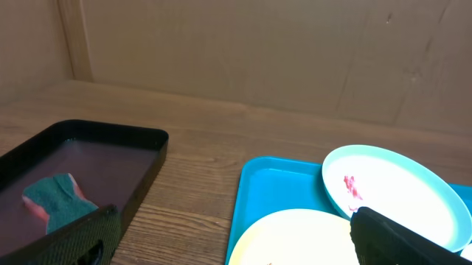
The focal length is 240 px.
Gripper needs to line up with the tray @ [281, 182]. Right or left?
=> right
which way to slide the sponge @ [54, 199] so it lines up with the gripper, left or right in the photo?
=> right
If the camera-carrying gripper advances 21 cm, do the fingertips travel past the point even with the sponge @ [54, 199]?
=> yes
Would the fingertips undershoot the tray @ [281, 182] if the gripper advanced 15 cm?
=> yes
